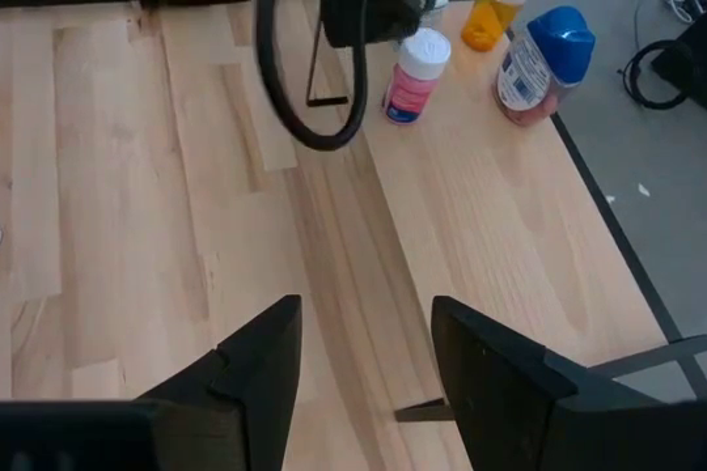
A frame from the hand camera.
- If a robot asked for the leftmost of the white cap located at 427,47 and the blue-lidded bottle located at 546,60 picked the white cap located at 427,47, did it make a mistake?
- no
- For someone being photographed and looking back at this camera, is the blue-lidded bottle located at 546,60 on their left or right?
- left
